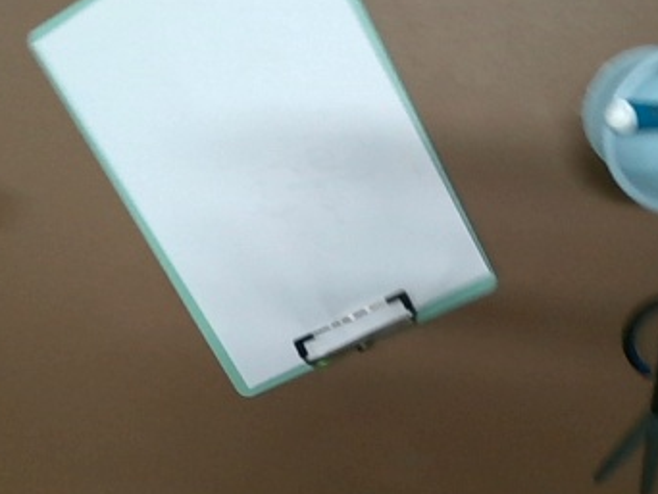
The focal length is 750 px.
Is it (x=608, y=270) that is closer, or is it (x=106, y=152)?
(x=608, y=270)

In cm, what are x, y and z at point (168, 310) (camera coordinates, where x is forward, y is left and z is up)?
(58.6, 12.4, -5.0)

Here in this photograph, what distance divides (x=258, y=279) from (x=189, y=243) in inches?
2.30

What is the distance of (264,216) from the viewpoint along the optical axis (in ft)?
1.802

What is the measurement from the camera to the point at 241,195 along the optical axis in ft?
1.801

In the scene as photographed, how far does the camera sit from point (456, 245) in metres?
0.525

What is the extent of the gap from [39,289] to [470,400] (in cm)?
35.0

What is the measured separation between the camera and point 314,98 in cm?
52.2

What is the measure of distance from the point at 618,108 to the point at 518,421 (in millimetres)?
266

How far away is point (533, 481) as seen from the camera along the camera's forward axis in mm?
561

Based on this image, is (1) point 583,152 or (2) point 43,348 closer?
(1) point 583,152

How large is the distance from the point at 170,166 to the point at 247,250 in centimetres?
8.2

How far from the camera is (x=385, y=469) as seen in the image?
0.584 m

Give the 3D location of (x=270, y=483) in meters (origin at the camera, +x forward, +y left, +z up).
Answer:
(0.607, 0.048, -0.196)

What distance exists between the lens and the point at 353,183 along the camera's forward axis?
530 mm

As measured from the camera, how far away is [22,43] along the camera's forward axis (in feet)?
1.824

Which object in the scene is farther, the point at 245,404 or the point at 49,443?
the point at 49,443

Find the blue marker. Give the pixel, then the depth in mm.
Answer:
[657,116], 410 mm
